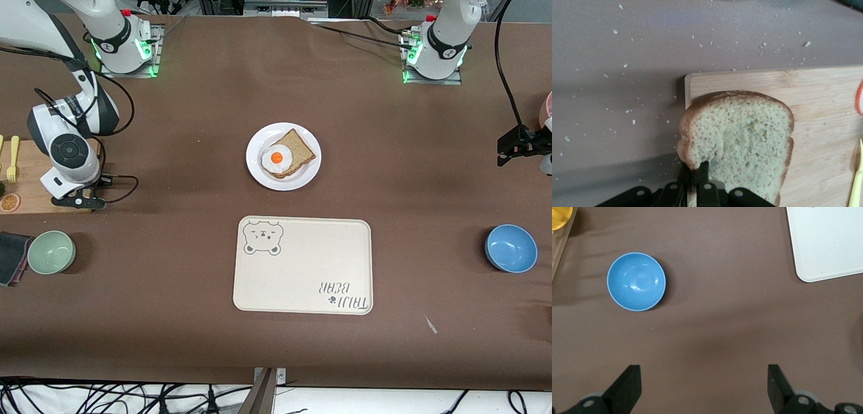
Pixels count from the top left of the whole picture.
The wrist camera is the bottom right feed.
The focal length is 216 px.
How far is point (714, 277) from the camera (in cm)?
53.4
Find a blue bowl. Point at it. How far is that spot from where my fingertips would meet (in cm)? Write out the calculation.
Where the fingertips would meet: pixel (705, 368), depth ~ 16.4 cm
Blue bowl: pixel (637, 281), depth ~ 52.4 cm
Forward = object depth - fingertip depth = 52.4 - 16.4 = 36.0 cm
Right of the fingertips ~ -18.8 cm
Down from the fingertips ~ -7.7 cm
Distance = sqrt(forward**2 + right**2 + down**2) = sqrt(36.0**2 + (-18.8)**2 + (-7.7)**2) = 41.3 cm
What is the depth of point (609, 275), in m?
0.485
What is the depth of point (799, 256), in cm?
52.8
